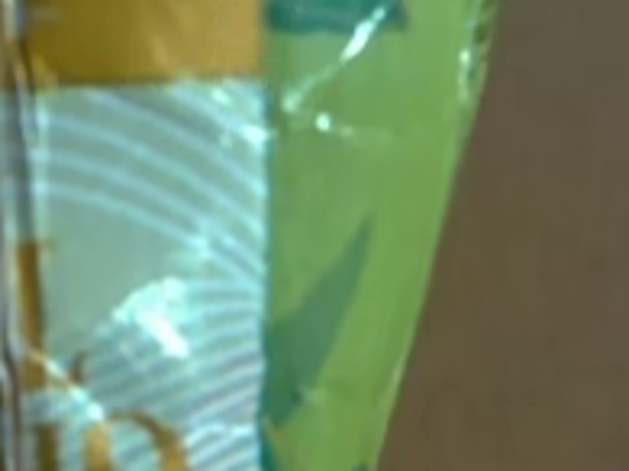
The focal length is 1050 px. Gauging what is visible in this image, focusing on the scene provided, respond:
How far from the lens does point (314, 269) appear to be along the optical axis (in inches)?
2.40

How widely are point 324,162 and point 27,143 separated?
1.7 centimetres

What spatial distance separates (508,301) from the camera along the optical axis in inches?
10.90

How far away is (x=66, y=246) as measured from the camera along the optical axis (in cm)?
5.3

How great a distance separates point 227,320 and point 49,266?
0.42 inches

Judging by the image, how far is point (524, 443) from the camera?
0.320 meters

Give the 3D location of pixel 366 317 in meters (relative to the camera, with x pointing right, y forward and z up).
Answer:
(0.003, 0.065, -0.005)

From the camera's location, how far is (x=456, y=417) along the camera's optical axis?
315mm

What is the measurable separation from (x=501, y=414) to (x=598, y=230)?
0.076m

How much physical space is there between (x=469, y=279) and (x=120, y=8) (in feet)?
0.742

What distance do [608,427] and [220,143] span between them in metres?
0.272

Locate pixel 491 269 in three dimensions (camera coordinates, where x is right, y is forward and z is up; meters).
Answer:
(0.040, 0.269, -0.008)

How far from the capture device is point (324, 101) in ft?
0.192

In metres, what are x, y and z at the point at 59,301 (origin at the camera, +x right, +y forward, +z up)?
(-0.013, 0.054, -0.003)

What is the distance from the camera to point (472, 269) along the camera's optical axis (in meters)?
0.270

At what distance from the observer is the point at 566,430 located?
31.1cm

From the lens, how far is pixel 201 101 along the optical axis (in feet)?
0.181
